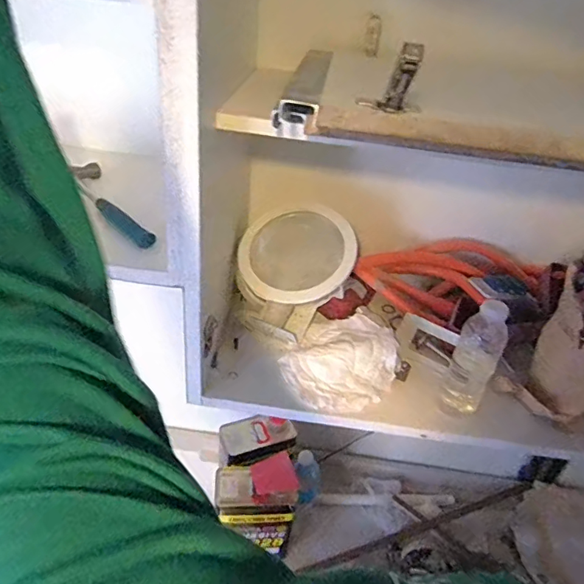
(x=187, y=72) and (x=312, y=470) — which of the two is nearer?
(x=187, y=72)

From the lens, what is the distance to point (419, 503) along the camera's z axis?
47.68 inches

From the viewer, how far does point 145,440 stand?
0.585 ft

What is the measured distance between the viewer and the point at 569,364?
2.106 ft

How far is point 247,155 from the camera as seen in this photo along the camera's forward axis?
2.732ft

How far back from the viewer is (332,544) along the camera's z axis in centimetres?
115.6

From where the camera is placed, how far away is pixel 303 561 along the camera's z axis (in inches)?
44.12

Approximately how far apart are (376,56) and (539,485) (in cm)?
110.3

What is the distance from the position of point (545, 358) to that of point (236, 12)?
2.192 feet

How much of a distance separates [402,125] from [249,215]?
0.50m

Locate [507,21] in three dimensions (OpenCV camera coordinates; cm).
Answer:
(27.5, -34.5, 62.2)

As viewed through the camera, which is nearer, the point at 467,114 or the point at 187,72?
the point at 187,72

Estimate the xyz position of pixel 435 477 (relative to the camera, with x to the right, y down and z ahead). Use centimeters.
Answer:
(38.0, 49.2, 129.3)

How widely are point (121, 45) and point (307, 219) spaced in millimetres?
440

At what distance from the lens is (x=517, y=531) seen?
1.21 m

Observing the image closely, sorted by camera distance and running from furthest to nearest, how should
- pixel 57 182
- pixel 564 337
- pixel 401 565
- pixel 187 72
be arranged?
1. pixel 401 565
2. pixel 564 337
3. pixel 187 72
4. pixel 57 182

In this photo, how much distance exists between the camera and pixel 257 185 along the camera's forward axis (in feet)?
2.93

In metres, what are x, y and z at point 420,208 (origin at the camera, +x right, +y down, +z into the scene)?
(0.239, -0.155, 0.909)

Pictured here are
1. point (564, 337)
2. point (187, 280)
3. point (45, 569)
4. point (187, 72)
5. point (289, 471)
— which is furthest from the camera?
point (289, 471)

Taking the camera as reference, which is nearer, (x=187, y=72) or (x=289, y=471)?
(x=187, y=72)

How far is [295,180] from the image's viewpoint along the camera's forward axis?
0.90 meters

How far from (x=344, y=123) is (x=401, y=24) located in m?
0.35

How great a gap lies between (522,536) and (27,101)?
137.9cm
